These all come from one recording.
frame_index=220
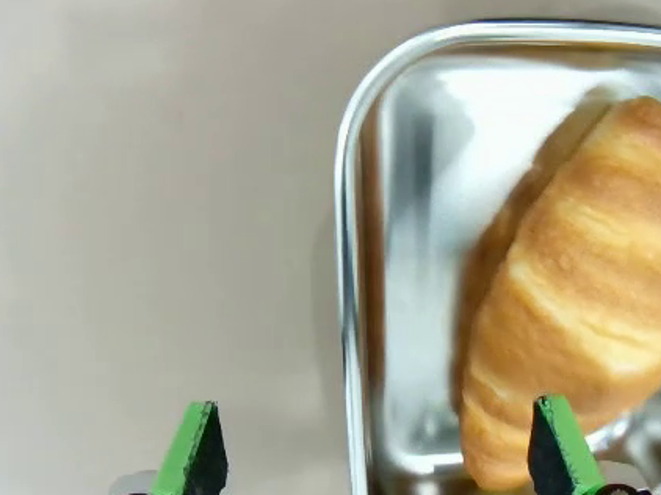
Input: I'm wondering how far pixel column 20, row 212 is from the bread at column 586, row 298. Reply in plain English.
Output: I'd say 0.183 m.
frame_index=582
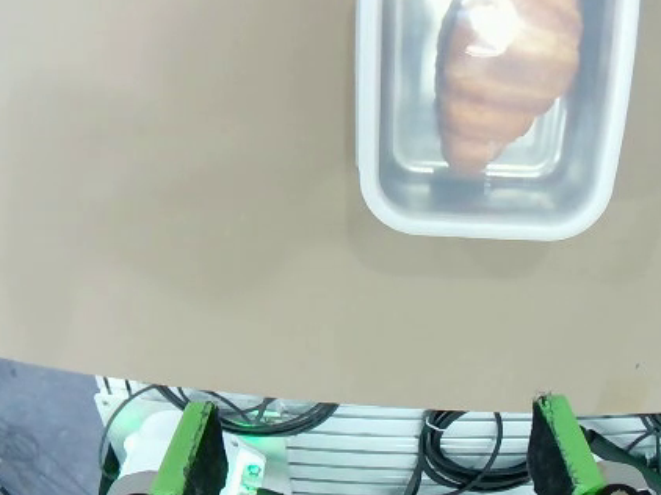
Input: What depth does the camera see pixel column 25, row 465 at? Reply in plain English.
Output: 1.990 m from the camera.
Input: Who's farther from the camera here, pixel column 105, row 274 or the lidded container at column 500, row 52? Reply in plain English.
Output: Pixel column 105, row 274 is deeper.
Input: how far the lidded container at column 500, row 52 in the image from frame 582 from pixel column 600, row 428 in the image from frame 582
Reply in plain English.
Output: Close to 0.503 m.
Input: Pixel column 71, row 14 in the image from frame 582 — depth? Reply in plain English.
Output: It's roughly 0.318 m from the lens.
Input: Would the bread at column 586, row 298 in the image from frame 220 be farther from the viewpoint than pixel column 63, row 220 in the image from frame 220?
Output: no
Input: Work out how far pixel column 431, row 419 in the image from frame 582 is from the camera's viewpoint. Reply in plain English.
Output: Approximately 0.594 m.
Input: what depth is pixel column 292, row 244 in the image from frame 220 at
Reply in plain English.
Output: I'd estimate 0.183 m.
